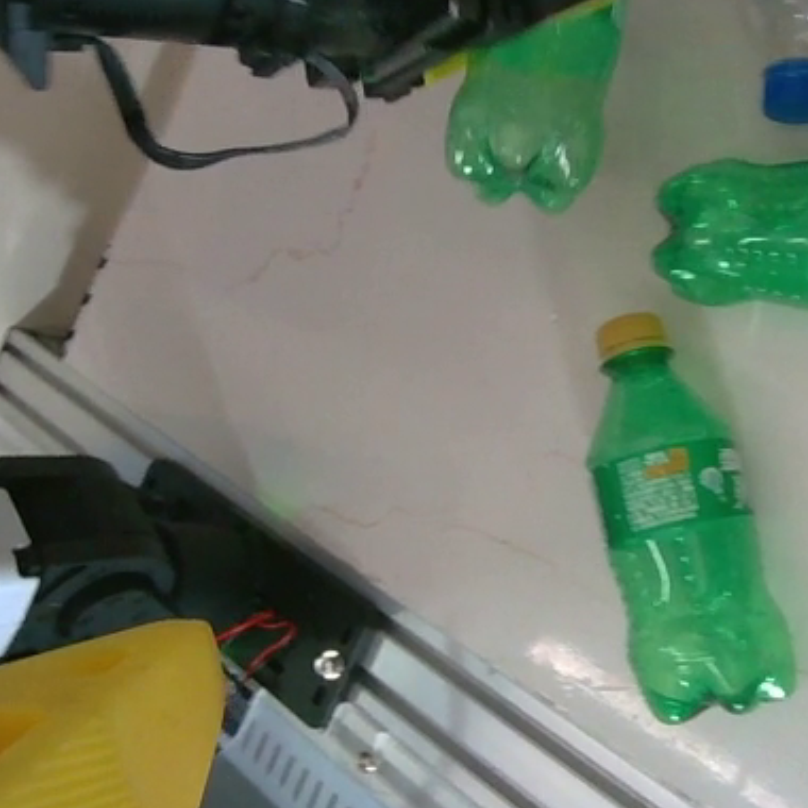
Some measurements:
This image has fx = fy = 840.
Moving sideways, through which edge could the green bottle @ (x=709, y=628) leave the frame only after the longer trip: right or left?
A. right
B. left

B. left

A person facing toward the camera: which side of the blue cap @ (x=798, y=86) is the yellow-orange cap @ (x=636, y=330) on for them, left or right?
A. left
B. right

B. right

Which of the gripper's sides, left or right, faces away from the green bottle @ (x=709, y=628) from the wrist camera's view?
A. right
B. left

B. left

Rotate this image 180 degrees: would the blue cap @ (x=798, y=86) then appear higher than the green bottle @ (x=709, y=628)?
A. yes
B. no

B. no

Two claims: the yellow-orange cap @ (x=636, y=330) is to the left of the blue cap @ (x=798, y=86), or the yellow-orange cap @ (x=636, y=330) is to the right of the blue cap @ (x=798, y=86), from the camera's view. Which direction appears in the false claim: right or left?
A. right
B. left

A. right

